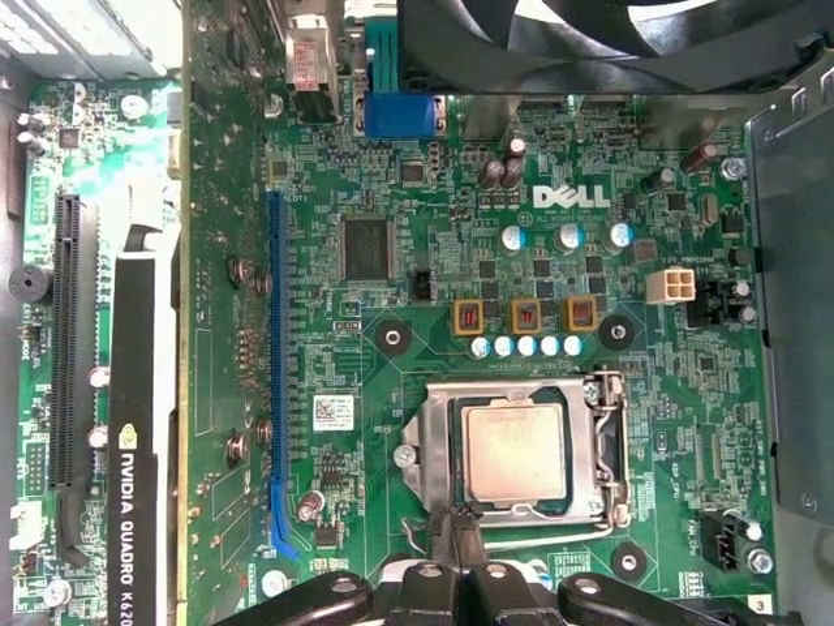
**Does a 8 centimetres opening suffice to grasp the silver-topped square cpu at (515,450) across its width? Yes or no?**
yes

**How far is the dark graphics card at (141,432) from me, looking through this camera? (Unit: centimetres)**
It's 9.7 centimetres away.

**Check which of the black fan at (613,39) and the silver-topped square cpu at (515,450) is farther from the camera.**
The silver-topped square cpu is the more distant one.

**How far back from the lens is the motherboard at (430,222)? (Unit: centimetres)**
I'd estimate 17.4 centimetres.

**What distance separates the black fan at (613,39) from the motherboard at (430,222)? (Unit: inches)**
Around 3.0 inches.

